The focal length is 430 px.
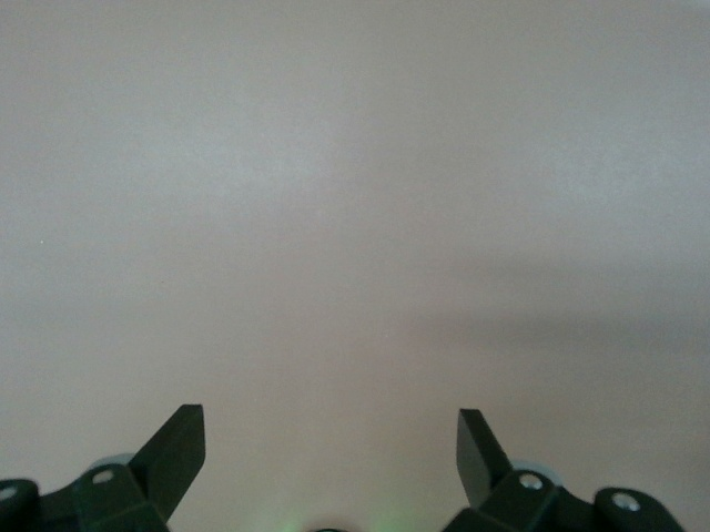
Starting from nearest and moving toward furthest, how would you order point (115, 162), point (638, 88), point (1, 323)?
point (638, 88) < point (115, 162) < point (1, 323)

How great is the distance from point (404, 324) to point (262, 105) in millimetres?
382

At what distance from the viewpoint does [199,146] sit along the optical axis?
629 millimetres

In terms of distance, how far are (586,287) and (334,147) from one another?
42.2 centimetres

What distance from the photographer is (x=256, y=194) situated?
2.083 ft

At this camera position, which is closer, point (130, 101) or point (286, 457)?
point (130, 101)

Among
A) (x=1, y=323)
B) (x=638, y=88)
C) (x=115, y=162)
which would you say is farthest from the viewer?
(x=1, y=323)

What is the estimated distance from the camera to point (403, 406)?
2.190ft

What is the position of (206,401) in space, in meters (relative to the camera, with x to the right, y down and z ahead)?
(-0.242, 0.209, 0.683)

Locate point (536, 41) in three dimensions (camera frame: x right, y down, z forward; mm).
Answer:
(245, -317, 588)

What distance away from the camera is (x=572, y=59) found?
0.59 meters

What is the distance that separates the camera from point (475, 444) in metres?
0.13

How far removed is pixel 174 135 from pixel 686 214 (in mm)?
749

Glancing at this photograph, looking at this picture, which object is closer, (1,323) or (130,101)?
(130,101)

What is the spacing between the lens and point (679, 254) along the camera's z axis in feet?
2.02

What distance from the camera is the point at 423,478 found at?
0.68m

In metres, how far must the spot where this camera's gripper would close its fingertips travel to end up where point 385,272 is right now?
0.48

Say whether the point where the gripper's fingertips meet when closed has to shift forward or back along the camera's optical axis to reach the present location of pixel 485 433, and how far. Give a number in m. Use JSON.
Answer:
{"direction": "back", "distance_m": 0.033}

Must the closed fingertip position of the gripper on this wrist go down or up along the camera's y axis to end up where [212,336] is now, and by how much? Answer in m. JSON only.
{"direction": "down", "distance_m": 0.040}

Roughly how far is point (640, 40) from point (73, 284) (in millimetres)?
899

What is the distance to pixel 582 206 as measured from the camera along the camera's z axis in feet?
2.02

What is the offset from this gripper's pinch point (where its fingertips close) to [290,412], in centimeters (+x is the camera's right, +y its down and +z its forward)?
(-9.8, 16.2, 51.4)

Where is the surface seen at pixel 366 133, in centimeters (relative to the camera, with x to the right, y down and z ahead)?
(1.2, -19.7, 61.6)

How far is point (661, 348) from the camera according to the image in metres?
0.64

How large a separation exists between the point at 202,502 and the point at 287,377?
268 millimetres

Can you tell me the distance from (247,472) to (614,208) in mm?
694

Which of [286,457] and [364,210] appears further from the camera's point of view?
[286,457]
